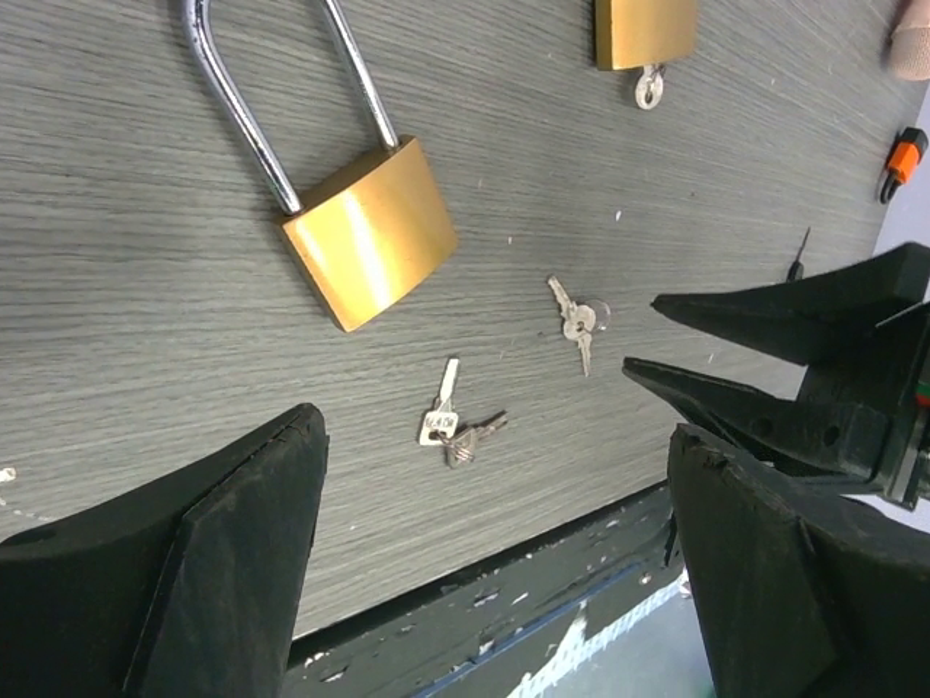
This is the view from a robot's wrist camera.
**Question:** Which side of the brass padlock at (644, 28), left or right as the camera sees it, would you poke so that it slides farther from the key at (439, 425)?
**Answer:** Left

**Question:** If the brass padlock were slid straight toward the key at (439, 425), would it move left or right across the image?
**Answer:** Left

